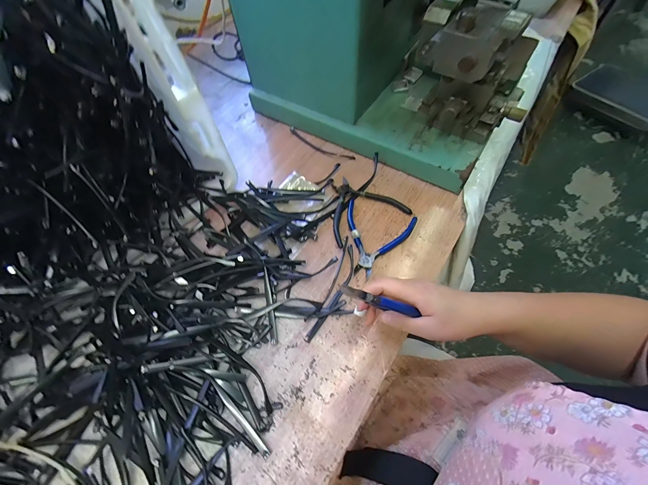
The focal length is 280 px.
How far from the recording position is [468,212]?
0.42 metres

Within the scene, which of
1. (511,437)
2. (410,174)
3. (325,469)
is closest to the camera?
(511,437)

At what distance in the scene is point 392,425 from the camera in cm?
39.5

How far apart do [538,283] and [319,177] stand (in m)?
1.13

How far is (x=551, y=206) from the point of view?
1311 mm

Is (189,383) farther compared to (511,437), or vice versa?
(189,383)

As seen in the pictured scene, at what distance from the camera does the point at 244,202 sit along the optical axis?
1.361 feet

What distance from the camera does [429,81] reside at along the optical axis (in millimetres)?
504

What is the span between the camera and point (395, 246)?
1.324 ft

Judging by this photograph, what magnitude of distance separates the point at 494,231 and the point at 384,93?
101.3cm

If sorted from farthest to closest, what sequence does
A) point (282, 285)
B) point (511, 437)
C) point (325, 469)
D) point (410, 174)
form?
point (410, 174) > point (282, 285) > point (325, 469) > point (511, 437)

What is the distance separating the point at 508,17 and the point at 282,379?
0.51 metres

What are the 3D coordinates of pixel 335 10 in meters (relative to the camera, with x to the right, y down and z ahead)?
(0.014, -0.284, 0.347)

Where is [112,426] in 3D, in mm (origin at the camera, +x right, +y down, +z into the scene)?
(-212, 185, 285)

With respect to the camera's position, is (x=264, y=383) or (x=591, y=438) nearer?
(x=591, y=438)

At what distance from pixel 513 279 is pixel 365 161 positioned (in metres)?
1.00

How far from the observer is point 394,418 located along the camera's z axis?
1.311 ft

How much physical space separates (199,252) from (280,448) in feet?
0.85

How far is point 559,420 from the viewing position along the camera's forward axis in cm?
20.8

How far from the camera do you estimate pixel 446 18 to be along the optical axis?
35.6 cm

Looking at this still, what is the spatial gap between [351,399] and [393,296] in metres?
0.13

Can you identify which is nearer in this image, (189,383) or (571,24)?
(189,383)

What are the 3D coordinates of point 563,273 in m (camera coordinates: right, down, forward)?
(0.977, 0.126, 1.158)
